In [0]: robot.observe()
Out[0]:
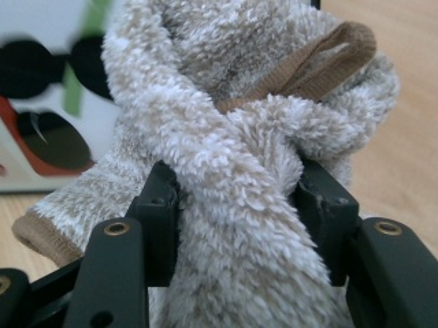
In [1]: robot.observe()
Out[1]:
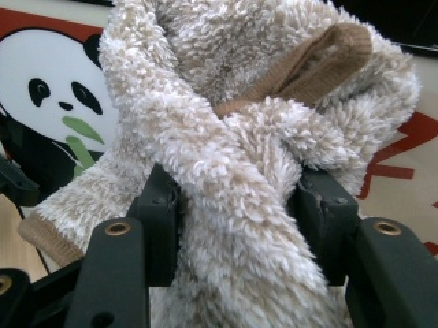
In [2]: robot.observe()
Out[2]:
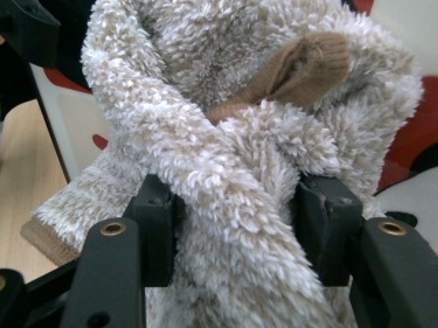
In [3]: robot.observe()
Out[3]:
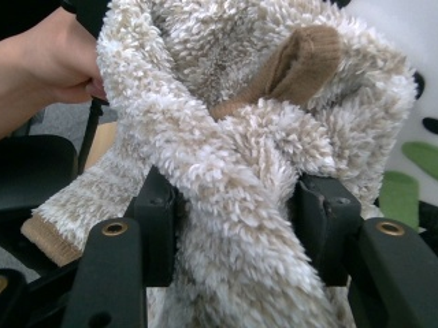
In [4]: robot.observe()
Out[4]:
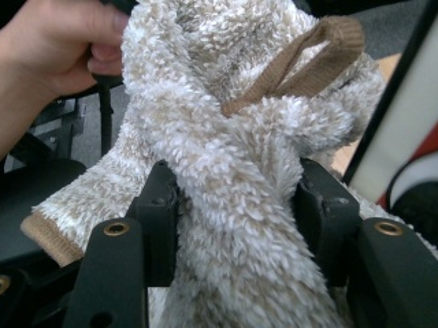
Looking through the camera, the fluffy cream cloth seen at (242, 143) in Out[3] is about 8.5 centimeters away.
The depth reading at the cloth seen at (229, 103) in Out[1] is 9.2 centimeters.
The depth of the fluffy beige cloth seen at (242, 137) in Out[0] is 8.6 centimeters.
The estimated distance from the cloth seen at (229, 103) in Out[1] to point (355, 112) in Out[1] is 3.6 centimeters.
